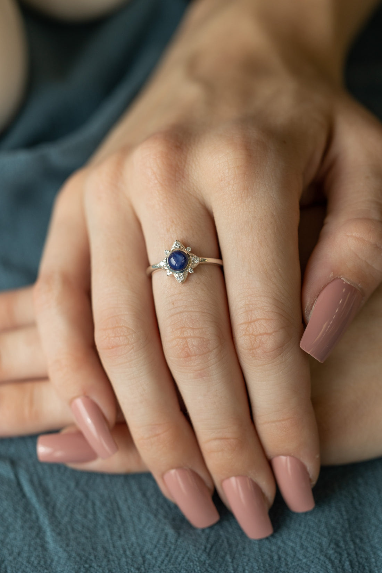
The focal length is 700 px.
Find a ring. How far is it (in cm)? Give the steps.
Location: (181, 262)
Edges: (148, 267), (220, 258)
Size in the image = sqrt((220 - 148)^2 + (267 - 258)^2) = 73 px
True size ≈ 1.8 cm
Distance = focal length * true size / size in the image = 700 * 1.8 / 73 = 17.3 cm
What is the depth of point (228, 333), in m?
0.175
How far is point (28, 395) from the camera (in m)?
0.213
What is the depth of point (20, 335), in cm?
22.2
